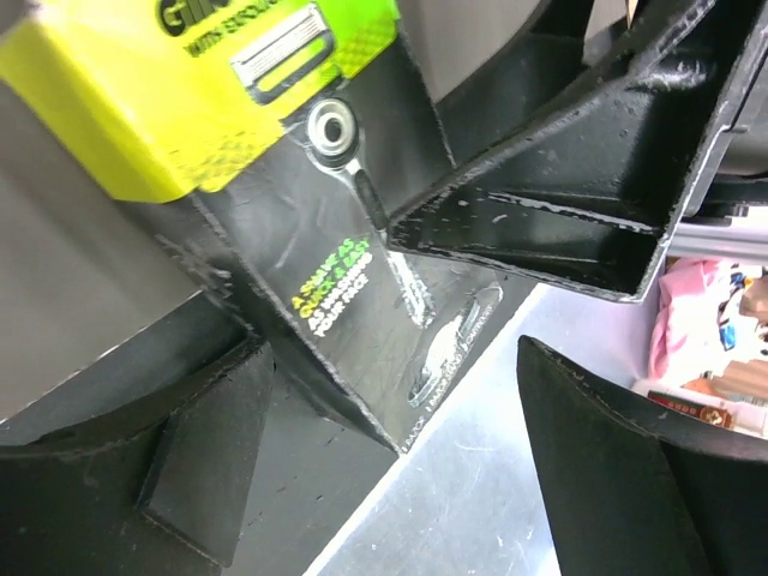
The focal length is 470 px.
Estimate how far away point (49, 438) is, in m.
0.073
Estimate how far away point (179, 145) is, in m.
0.110
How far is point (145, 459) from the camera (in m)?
0.075
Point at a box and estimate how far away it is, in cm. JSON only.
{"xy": [259, 131], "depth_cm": 12.4}
